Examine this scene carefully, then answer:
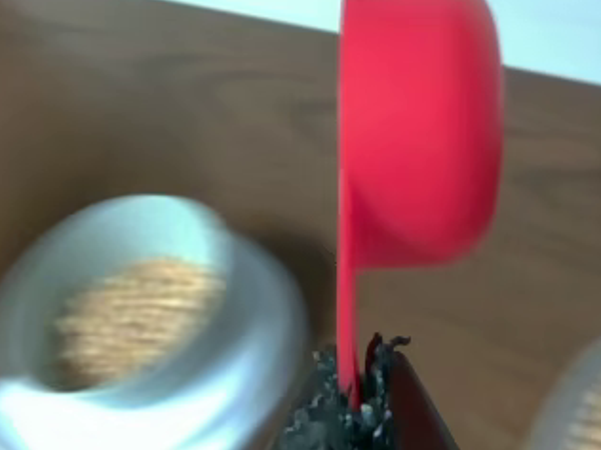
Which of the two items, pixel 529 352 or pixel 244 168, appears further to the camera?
pixel 244 168

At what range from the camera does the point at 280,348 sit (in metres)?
0.345

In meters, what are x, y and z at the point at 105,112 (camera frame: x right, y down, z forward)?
(-0.183, -0.106, 0.588)

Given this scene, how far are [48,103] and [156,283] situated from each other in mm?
350

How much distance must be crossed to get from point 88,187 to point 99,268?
169 millimetres

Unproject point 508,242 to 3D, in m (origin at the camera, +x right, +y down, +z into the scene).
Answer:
(0.128, 0.010, 0.372)

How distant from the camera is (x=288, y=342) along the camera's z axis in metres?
0.352

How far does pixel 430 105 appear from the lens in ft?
0.323

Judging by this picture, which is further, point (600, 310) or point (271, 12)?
point (271, 12)

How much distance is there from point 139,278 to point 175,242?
31mm

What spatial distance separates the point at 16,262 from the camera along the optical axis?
48.7 centimetres

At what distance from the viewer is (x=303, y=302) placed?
387 mm

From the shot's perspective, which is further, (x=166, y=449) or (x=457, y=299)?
(x=457, y=299)

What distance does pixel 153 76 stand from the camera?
60.6 cm

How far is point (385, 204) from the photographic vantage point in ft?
0.336

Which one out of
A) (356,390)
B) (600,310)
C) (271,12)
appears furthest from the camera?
(271,12)

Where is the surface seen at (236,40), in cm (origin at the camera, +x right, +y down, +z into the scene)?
(-6.3, -18.4, 60.9)

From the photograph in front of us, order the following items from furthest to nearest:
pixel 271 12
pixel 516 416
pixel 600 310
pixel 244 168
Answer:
1. pixel 271 12
2. pixel 244 168
3. pixel 600 310
4. pixel 516 416

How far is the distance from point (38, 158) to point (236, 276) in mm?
301

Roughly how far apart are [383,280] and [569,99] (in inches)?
7.81

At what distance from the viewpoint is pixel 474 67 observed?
0.331 feet

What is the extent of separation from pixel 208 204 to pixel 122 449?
0.633 feet

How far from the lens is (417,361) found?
0.341 m
